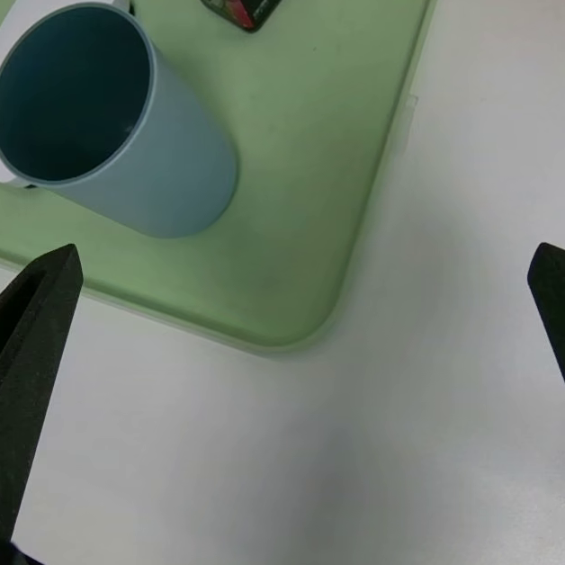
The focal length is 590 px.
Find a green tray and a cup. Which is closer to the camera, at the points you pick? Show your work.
Green tray: pixel (298, 83), depth ≈ 30.1 cm
Cup: pixel (62, 112), depth ≈ 25.5 cm
Compare the depths: 25.5 < 30.1
Closer to the camera: cup
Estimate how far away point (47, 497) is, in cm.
31.0
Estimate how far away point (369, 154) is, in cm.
28.4
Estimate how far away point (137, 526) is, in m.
0.292
